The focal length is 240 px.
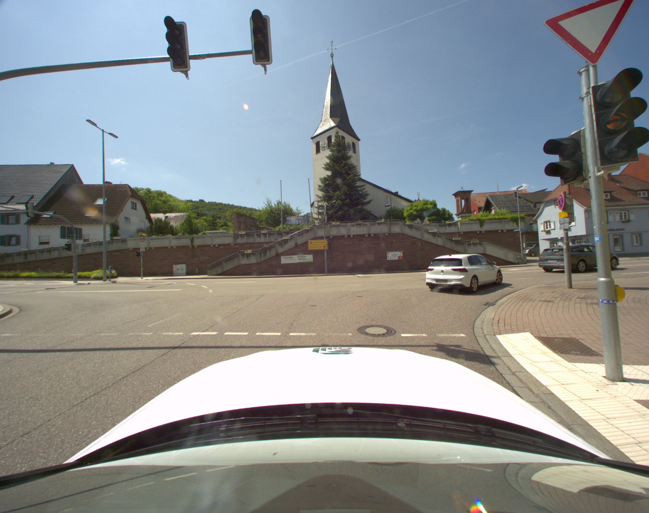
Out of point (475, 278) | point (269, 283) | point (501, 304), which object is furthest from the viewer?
point (269, 283)

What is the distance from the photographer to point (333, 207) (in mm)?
32021

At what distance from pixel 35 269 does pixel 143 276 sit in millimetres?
12665

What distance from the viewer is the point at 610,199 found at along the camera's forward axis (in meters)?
28.5

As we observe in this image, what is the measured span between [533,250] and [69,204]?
6826 cm

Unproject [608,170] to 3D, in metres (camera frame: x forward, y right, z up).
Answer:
(2.66, 3.07, 0.92)

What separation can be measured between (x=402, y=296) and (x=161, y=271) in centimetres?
3078

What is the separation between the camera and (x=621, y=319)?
15.5ft

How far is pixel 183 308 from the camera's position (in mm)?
7868

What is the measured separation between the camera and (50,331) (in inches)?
218

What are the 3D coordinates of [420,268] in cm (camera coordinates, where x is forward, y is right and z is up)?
(2560, 965, -144)

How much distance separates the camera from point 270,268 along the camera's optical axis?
2669cm

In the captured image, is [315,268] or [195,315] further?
[315,268]

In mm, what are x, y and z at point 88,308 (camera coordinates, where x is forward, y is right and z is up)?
(8296, -8227, -1808)

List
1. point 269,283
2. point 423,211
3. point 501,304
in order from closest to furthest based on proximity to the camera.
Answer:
point 501,304 < point 269,283 < point 423,211

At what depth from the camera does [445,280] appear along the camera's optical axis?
9076mm

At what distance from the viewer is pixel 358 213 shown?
31.4 m

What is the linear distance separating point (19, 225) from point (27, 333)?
147 ft

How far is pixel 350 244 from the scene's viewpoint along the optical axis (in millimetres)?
26563

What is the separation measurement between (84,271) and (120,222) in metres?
9.30

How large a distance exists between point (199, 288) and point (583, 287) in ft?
56.0

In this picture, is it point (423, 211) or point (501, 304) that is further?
point (423, 211)

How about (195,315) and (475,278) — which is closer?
(195,315)
